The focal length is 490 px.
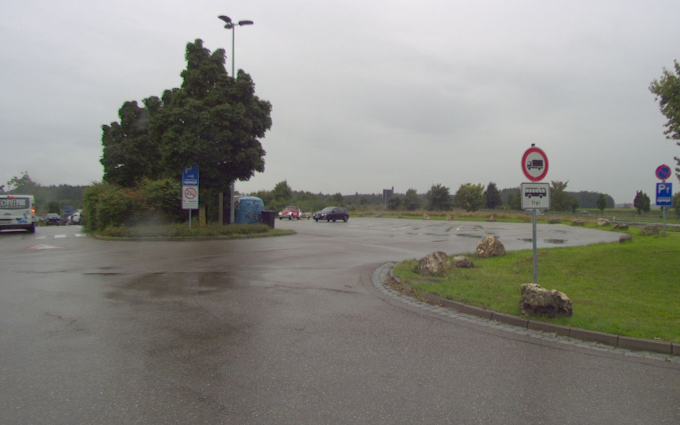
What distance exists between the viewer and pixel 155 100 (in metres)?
20.4

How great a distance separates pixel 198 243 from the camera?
19017 millimetres

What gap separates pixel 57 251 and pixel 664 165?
22044 millimetres

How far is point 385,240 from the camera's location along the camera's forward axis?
1975cm

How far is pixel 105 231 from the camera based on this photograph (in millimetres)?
21407

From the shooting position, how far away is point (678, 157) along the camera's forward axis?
10.2 metres

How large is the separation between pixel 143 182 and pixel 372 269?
71.7 feet

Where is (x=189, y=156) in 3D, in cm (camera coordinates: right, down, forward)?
(-579, -213, 1948)

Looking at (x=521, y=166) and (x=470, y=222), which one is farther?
(x=470, y=222)

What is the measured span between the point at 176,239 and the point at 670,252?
54.1 feet

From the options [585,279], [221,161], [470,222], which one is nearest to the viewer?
[585,279]

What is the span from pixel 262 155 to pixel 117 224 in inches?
289

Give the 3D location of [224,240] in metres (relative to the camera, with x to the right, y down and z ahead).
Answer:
(-4.41, 1.04, 19.34)

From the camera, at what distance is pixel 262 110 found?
21204 millimetres

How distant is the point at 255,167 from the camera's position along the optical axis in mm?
20118

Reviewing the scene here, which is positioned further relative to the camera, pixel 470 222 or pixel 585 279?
pixel 470 222

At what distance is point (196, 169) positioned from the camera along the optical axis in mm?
20120

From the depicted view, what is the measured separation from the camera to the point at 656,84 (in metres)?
11.0

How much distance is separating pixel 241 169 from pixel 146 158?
1114 centimetres

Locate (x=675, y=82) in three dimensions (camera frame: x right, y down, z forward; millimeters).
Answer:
(7640, -2875, 10560)

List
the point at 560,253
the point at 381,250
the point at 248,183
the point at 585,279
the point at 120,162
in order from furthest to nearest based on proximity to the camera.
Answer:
the point at 120,162 → the point at 248,183 → the point at 381,250 → the point at 560,253 → the point at 585,279

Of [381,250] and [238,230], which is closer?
[381,250]

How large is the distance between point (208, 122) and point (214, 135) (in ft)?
1.69
